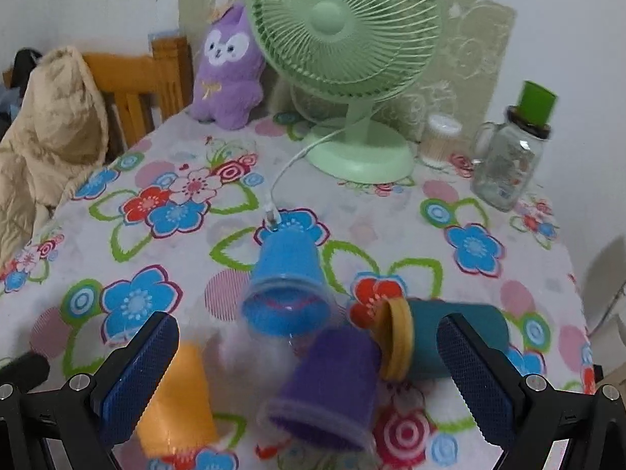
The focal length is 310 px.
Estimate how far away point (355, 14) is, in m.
0.239
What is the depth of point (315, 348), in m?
0.201
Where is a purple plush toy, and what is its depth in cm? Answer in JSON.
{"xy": [226, 84], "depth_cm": 45.2}
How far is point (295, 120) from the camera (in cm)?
53.8
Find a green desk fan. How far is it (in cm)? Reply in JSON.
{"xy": [344, 11], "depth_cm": 23.8}
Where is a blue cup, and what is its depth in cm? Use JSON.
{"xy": [297, 278], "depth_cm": 20.9}
